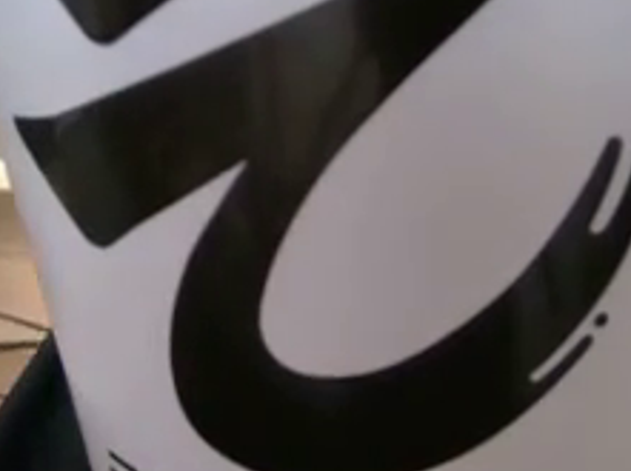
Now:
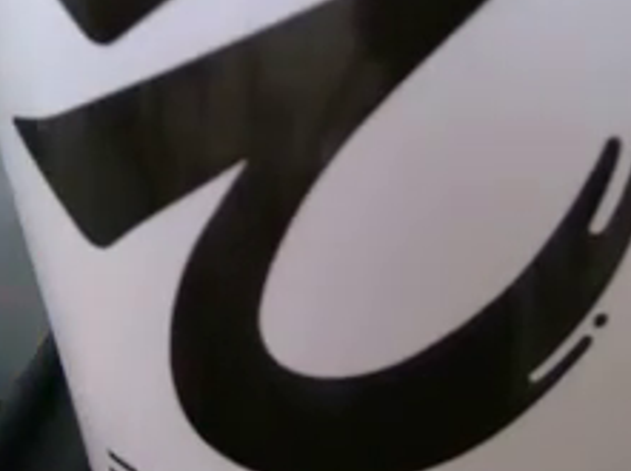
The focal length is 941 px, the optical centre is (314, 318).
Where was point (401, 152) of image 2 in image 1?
moved
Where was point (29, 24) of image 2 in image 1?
on the gripper
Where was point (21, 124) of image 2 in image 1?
on the gripper
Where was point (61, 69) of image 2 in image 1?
on the gripper
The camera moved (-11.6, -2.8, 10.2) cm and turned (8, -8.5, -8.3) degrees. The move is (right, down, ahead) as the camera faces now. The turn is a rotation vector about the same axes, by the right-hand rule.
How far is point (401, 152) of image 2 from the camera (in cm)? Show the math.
Same point in image 1: it moved, so can't triangulate
Depth ≈ 5.5 cm
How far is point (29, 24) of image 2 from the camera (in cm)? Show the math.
Same point in image 1: it moves with the camera, so can't triangulate
Depth ≈ 5.8 cm
